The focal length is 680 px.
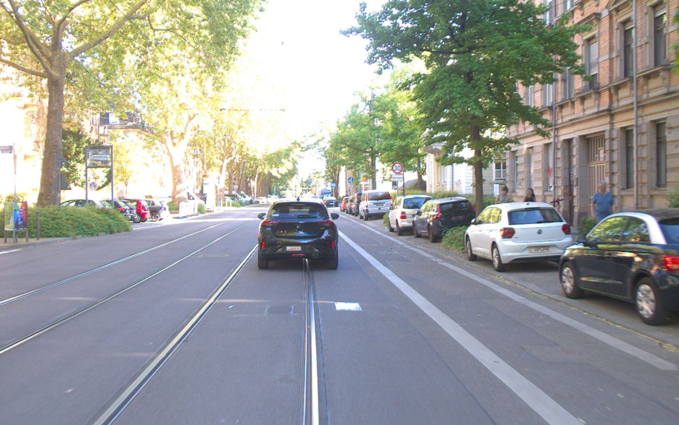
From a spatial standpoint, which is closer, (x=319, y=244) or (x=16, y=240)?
(x=319, y=244)

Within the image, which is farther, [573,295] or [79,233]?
[79,233]

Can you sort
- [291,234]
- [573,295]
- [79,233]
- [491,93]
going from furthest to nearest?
[79,233] > [491,93] > [291,234] > [573,295]

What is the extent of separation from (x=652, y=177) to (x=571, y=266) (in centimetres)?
1182

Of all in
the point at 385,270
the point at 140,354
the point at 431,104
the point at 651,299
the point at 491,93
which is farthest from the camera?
the point at 491,93

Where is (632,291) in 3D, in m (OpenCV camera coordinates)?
(4.00, 1.02, 9.19)

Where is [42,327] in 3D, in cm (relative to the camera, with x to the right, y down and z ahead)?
(-353, 130, 816)

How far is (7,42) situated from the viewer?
99.0 ft

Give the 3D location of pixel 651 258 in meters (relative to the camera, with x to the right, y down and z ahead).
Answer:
(4.08, 0.57, 8.78)

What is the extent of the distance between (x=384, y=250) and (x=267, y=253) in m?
7.42

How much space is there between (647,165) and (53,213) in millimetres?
21251

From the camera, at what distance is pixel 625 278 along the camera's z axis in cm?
942

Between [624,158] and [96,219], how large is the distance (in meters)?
21.0

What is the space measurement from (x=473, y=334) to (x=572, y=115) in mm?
21689

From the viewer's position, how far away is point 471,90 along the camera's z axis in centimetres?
1848

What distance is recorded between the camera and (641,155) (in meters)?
21.8

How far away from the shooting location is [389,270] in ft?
47.2

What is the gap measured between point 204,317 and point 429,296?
3701mm

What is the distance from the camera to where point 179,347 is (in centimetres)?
714

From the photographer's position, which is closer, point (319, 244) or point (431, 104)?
point (319, 244)

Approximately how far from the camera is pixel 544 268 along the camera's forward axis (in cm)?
1521

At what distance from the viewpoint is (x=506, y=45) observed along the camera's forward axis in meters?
17.5

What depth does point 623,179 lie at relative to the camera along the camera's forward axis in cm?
2308
